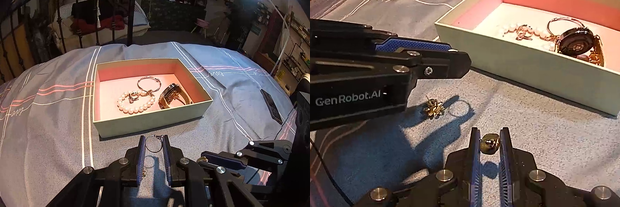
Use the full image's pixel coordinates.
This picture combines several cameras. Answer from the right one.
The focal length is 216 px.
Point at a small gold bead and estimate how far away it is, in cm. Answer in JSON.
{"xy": [490, 143], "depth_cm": 11.7}
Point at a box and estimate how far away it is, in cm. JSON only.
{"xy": [537, 63], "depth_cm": 17.9}
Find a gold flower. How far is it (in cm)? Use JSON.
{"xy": [434, 108], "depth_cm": 19.1}
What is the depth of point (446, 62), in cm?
12.7
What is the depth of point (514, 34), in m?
0.27
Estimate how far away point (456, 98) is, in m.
0.20
